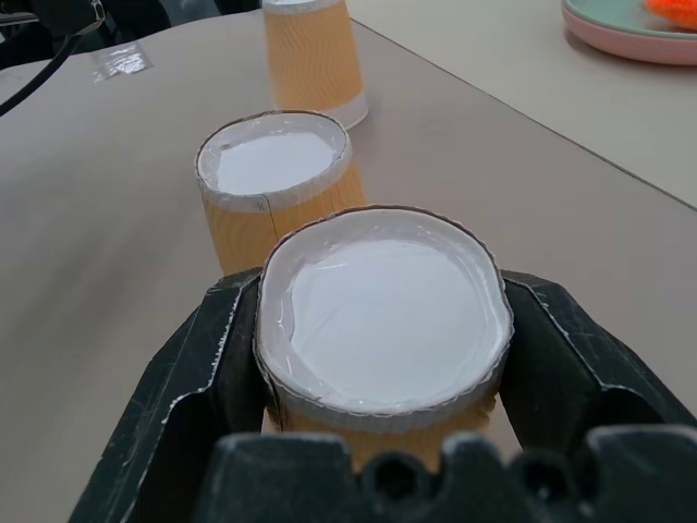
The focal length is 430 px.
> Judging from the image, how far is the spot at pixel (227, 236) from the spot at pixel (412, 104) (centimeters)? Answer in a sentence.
In the real scene, the spot at pixel (227, 236) and the spot at pixel (412, 104) are separated by 24.1 cm, point to point.
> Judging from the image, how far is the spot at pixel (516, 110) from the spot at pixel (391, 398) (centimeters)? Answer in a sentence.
In the real scene, the spot at pixel (516, 110) and the spot at pixel (391, 398) are separated by 29.1 cm, point to point.
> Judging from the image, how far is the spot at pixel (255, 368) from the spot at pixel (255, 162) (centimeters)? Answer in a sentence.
In the real scene, the spot at pixel (255, 368) and the spot at pixel (255, 162) are separated by 7.8 cm, point to point.
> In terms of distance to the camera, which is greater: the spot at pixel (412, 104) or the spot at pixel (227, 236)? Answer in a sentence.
Between the spot at pixel (412, 104) and the spot at pixel (227, 236), the more distant from the lens is the spot at pixel (412, 104).
